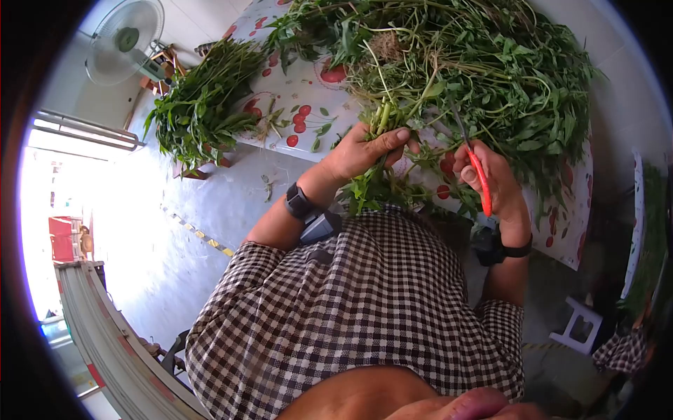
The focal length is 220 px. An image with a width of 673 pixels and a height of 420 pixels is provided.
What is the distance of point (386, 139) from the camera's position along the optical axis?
0.812 ft

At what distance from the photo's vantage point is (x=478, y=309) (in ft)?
1.040

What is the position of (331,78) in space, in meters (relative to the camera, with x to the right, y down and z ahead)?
(-0.049, -0.287, 0.389)

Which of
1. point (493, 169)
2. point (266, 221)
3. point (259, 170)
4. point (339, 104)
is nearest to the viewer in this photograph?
point (493, 169)

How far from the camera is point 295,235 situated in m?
0.337

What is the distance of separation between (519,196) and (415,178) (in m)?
0.184

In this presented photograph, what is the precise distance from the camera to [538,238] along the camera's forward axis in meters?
0.347

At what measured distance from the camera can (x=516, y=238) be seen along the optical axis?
0.255 metres

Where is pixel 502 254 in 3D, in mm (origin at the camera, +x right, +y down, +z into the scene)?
(235, 64, 281)

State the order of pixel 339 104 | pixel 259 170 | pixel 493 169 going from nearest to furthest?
pixel 493 169
pixel 339 104
pixel 259 170

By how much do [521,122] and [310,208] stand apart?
435mm

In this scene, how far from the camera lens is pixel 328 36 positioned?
379mm

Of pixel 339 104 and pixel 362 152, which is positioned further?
pixel 339 104

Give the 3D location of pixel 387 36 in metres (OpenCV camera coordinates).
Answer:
(0.060, -0.318, 0.282)

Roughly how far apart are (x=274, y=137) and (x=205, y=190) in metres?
1.366

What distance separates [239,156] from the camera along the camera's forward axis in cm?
129.8

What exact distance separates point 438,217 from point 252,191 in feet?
3.714

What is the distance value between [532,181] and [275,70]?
2.129 feet

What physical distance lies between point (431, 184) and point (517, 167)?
193 millimetres

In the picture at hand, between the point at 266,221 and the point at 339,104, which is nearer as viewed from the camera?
the point at 266,221

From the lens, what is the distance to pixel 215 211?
133.6 centimetres

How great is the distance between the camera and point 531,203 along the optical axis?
35.0cm
